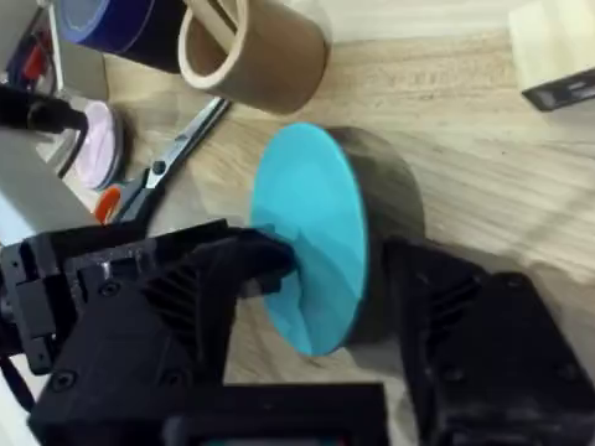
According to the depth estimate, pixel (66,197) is 284 mm from the camera.
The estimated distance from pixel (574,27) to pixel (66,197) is 276 mm.
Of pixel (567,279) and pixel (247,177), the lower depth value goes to pixel (567,279).
